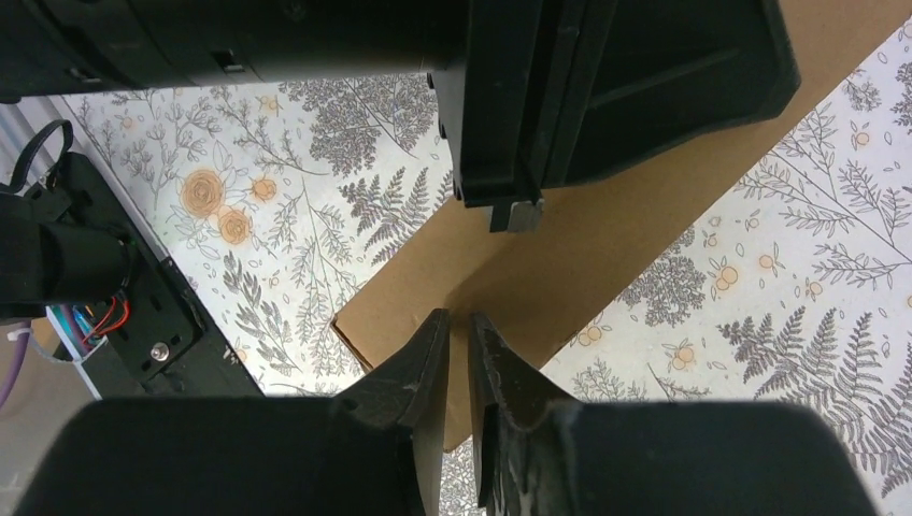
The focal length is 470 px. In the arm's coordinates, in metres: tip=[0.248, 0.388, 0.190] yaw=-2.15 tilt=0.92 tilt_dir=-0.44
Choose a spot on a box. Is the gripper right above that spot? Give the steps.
Box: pixel (540, 278)
Where the gripper would land: (459, 319)
Error right in the image ≈ 0.026 m
Error up in the image ≈ 0.013 m
Image right, in the arm's axes = (cos(yaw), sin(yaw)) = (cos(-2.15), sin(-2.15)) = (-0.547, -0.837)
Image up, in the arm's axes = (-sin(yaw), cos(yaw)) = (0.837, -0.547)
Move = error right × image right + error up × image up = 0.026 × (-0.547, -0.837) + 0.013 × (0.837, -0.547) = (-0.003, -0.029) m
Goal = tip + move = (0.248, 0.388) + (-0.003, -0.029) = (0.245, 0.359) m
Length of the move = √((-0.003)² + (-0.029)²) = 0.029 m
Lined up (within 0.02 m)? 0.029 ≥ 0.02, so no
